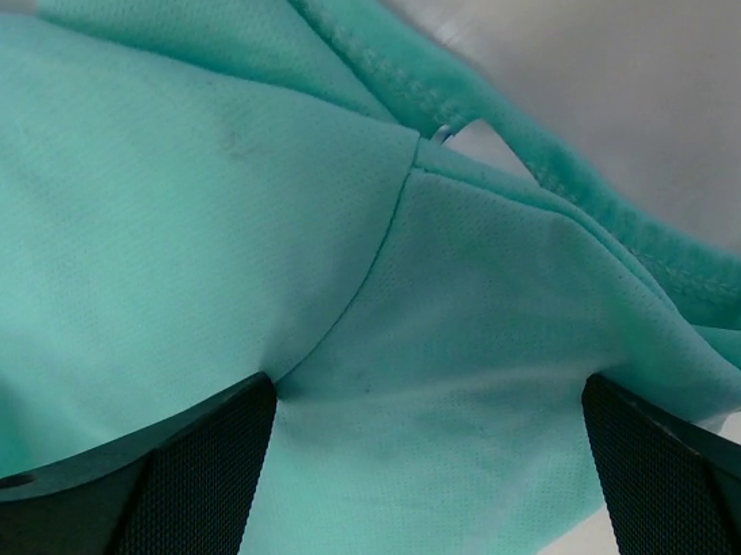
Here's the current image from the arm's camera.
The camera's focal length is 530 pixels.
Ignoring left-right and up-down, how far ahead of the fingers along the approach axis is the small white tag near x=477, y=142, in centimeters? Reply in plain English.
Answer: In the gripper's forward direction, the gap from the tips to the small white tag near x=477, y=142 measures 2.0 centimeters.
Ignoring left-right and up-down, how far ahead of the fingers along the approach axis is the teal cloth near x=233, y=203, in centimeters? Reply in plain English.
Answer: In the gripper's forward direction, the gap from the tips to the teal cloth near x=233, y=203 measures 1.5 centimeters.
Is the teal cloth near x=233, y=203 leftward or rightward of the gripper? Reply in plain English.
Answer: The lateral correction needed for the teal cloth near x=233, y=203 is to the left.
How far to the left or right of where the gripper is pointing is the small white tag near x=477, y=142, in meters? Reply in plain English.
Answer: I need to move sideways to line up with the small white tag near x=477, y=142, and the move is 0.012 meters right.
